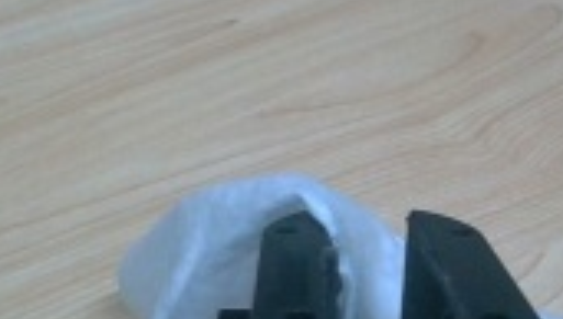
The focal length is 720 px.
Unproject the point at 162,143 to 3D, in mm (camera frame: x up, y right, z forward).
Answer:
(5, -38, 231)

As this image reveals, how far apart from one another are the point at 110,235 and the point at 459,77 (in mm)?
136

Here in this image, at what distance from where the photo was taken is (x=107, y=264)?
0.191 metres

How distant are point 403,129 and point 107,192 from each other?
0.096m

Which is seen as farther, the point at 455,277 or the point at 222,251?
the point at 222,251

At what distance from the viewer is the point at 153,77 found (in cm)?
25.9

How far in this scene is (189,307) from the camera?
12.9 centimetres

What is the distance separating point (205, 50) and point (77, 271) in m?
0.111

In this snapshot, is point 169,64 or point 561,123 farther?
point 169,64

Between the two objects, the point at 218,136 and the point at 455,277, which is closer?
the point at 455,277

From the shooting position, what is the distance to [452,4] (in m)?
0.299

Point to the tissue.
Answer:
[367, 284]

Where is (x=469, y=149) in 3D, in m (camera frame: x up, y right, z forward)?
(0.003, 0.060, 0.228)

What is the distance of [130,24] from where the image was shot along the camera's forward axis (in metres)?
0.286

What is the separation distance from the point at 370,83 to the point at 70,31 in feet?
0.386

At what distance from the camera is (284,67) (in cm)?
26.4

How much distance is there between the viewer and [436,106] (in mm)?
245

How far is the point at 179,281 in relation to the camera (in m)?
0.131
